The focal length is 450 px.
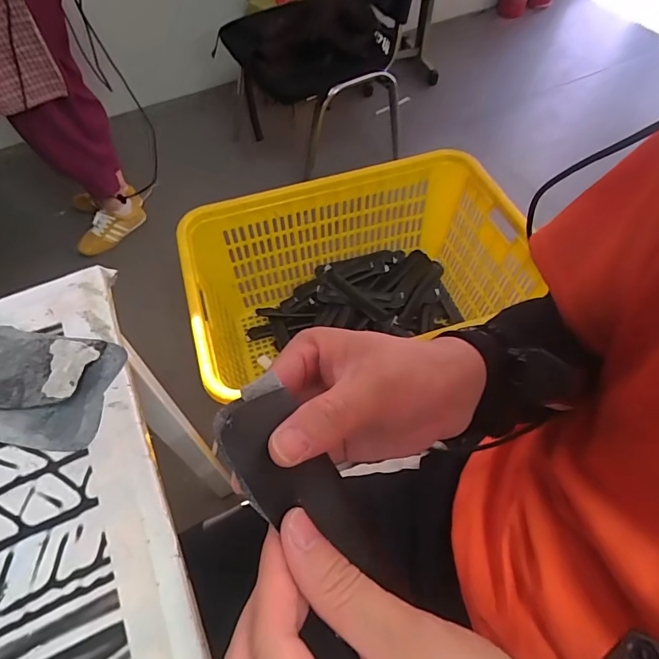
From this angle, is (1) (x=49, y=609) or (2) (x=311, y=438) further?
(1) (x=49, y=609)

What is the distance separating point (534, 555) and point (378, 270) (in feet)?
3.263

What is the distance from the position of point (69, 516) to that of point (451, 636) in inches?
11.06

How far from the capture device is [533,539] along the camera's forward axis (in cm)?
37.3

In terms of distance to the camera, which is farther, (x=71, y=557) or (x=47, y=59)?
(x=47, y=59)

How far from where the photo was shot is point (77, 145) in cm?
123.0

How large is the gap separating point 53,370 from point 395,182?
1007 millimetres

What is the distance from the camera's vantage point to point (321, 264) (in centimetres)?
131.3

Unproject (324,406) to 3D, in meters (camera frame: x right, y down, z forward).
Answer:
(-0.002, 0.034, 0.201)

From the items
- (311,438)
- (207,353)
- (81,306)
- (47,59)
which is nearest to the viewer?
(311,438)

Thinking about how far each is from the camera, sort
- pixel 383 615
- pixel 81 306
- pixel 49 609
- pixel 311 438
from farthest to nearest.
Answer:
pixel 81 306 → pixel 49 609 → pixel 311 438 → pixel 383 615

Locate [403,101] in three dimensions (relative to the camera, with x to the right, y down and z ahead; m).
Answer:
(0.374, -1.154, 2.191)

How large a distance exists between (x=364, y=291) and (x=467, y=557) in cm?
92.1

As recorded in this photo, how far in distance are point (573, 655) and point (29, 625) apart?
1.196 ft

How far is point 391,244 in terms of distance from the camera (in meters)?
1.375

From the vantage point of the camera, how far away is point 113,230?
5.129 ft

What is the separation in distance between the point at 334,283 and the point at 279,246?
0.187 meters

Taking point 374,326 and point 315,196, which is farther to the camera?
point 374,326

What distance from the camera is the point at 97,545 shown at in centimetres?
31.5

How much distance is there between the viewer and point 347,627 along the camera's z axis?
16.9 cm

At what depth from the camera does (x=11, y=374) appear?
1.256 ft

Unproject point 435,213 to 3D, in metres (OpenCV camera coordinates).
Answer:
(0.310, -0.342, 1.290)

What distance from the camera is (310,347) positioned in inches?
9.67
